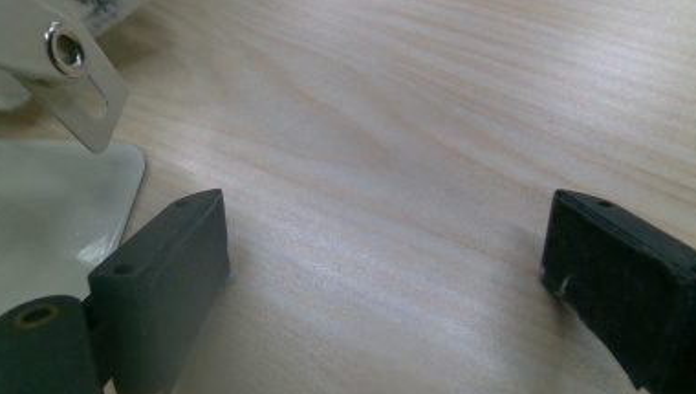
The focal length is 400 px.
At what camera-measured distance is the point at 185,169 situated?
0.116 metres

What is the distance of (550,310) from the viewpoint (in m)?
0.097

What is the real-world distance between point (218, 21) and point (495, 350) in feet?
0.461

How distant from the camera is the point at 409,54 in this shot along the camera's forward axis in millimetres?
137

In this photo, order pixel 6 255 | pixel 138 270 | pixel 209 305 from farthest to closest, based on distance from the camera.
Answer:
pixel 6 255, pixel 209 305, pixel 138 270

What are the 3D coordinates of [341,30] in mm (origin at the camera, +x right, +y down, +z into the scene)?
(-2, -61, 143)

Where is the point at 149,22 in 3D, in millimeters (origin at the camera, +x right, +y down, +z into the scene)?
(-74, -65, 146)

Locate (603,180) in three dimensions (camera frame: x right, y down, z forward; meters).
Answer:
(0.074, -0.005, 0.114)

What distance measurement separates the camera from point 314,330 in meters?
0.096

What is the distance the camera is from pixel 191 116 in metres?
0.125

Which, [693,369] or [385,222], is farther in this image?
[385,222]

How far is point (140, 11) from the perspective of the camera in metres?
0.149

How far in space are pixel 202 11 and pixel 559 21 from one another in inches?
5.25

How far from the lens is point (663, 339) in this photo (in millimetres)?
62

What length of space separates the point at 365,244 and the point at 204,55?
0.089 m

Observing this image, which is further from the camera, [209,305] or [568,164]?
[568,164]

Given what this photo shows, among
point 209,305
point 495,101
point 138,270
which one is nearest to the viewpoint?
point 138,270

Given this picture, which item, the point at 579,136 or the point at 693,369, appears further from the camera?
the point at 579,136

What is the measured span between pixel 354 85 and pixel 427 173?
40 millimetres

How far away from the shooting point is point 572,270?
3.21 inches

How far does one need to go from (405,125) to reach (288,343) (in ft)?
0.233

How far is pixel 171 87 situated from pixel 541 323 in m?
0.129

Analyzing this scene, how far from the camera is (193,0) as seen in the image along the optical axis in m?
0.151
